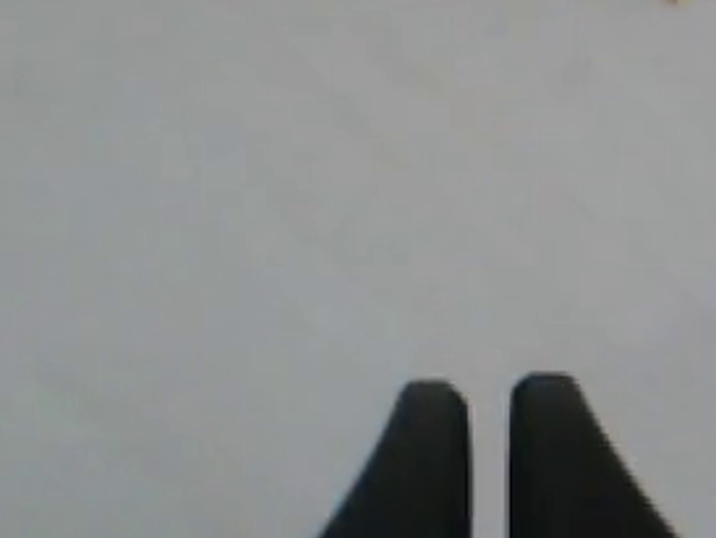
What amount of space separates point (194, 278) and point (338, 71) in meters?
0.05

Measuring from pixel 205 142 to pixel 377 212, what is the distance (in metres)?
0.04

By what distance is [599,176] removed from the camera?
0.24 meters

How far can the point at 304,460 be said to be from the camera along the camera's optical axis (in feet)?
0.91

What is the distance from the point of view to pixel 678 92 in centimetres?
23.3

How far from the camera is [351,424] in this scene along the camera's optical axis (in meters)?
0.27

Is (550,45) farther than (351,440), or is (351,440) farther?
(351,440)

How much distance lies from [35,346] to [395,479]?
0.18 m

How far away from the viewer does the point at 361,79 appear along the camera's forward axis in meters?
0.24

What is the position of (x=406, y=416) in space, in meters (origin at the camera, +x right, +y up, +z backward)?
(0.004, -0.012, -0.109)

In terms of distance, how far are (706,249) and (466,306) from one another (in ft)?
0.16

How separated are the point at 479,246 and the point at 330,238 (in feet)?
0.10

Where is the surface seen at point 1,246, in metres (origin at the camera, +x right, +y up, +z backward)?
(-0.068, 0.005, -0.258)

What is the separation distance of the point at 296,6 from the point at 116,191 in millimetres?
51

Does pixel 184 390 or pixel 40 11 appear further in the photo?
pixel 184 390

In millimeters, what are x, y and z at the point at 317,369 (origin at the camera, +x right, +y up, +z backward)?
(-8, -20, -267)

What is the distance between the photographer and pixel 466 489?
3.78 inches

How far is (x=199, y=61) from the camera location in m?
0.24

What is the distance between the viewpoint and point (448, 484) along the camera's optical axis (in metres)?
0.10

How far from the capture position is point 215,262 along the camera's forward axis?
25.7 centimetres
